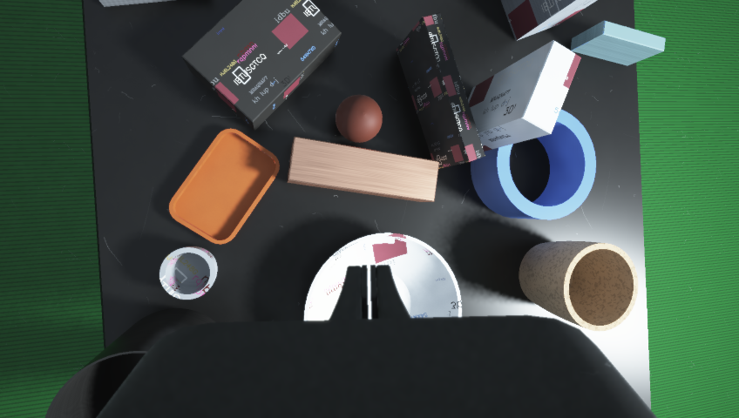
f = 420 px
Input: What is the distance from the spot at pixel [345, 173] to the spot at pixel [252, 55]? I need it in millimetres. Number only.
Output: 114
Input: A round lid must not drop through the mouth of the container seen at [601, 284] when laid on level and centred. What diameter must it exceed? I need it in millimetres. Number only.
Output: 65
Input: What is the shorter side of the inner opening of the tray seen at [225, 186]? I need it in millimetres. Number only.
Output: 50
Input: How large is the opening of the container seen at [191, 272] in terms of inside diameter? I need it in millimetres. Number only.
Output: 32
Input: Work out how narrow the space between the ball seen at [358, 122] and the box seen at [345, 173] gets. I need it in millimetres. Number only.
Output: 6
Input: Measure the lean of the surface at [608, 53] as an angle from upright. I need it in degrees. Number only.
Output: 0
